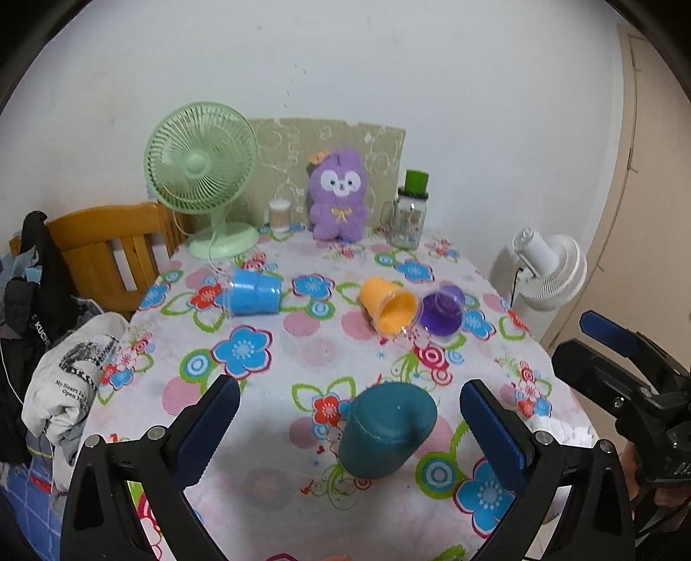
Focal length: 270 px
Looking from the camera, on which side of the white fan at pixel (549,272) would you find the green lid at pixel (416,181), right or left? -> left
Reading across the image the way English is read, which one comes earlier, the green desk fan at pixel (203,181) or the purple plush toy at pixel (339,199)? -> the green desk fan
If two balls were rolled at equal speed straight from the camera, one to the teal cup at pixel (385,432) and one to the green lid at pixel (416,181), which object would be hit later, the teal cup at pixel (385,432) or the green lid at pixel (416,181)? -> the green lid
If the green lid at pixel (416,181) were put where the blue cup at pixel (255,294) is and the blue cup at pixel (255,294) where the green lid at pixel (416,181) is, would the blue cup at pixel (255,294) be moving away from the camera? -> yes
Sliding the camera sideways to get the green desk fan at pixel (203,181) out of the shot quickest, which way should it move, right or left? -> right
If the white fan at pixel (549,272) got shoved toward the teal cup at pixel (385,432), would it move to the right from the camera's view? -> no
